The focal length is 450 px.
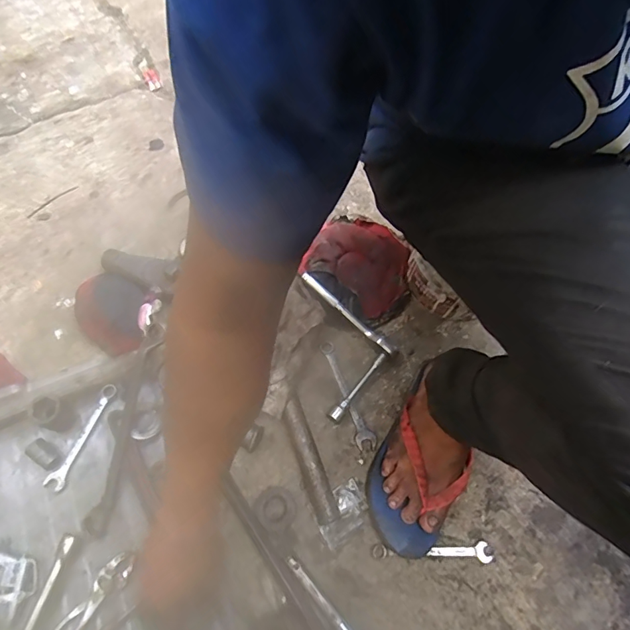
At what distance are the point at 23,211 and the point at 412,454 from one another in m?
0.748

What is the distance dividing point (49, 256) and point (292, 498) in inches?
21.49

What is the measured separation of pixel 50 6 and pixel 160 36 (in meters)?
0.255

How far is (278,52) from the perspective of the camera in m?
0.172

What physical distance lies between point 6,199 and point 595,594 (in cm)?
106.3

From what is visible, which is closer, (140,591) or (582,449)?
(582,449)

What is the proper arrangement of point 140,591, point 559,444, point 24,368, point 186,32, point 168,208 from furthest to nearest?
point 168,208, point 24,368, point 140,591, point 559,444, point 186,32

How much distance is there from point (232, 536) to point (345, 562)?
0.148 meters

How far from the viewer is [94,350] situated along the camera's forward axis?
67.5cm

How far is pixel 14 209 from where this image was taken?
0.768 m

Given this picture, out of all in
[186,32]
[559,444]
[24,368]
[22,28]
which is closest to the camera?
[186,32]

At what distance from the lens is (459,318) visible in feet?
2.336

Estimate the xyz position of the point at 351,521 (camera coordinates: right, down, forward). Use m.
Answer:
(0.048, 0.269, 0.579)

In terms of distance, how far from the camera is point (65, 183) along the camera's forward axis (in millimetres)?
799

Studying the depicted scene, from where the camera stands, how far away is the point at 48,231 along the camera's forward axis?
750mm

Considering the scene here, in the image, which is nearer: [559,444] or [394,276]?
[559,444]

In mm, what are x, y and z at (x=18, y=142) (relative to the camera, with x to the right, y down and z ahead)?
(-553, -321, 832)

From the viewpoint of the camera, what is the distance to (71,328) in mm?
683

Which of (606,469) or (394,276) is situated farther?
(394,276)

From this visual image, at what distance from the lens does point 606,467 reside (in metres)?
0.246

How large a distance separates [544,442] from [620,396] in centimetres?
8.2

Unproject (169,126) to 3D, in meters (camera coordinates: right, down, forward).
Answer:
(-0.287, -0.371, 0.879)

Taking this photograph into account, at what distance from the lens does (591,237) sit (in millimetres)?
275
